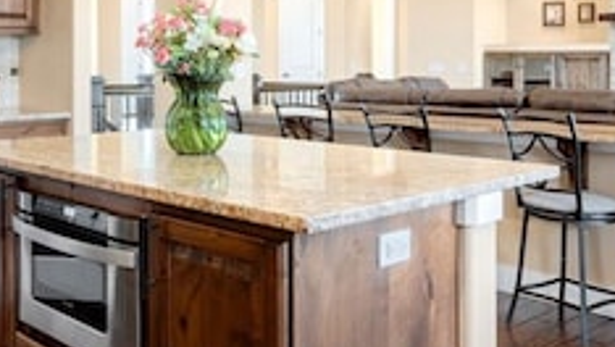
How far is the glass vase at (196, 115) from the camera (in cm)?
259.4
